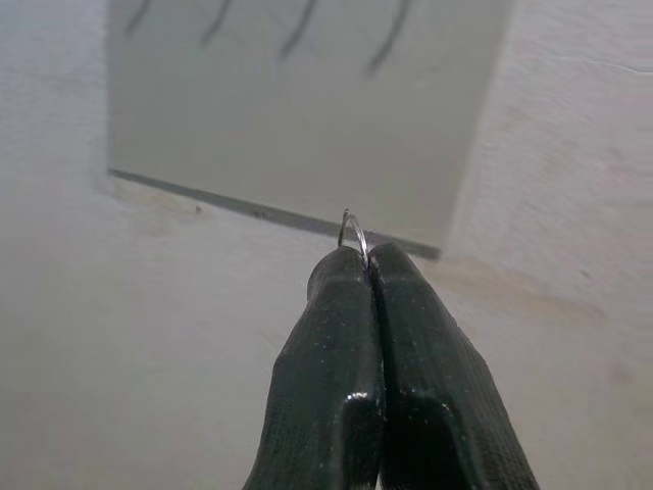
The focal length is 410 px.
Q1. How far away from the viewer does the spot at (501, 350) sit?
A1. Around 30.4 centimetres.

Q2. How far away from the viewer does the spot at (268, 84) sit?
A2. Around 28.2 centimetres.

Q3. How far away from the viewer does the spot at (41, 33) sit?
A3. Around 31.2 centimetres.

Q4. How far away from the viewer does the spot at (317, 199) sit?
A4. Around 29.9 centimetres.

Q5. How far away from the viewer does the spot at (244, 103) sit?
A5. Around 29.0 centimetres.

Q6. How far away from the viewer does the spot at (591, 207) sit?
A6. Around 26.3 centimetres.

Q7. Need depth of the spot at (363, 150) from the camera.
A7. Around 28.1 centimetres.

Q8. Judging from the image, how far is the spot at (268, 84) from the spot at (363, 150)?
A8. Around 7.9 centimetres.

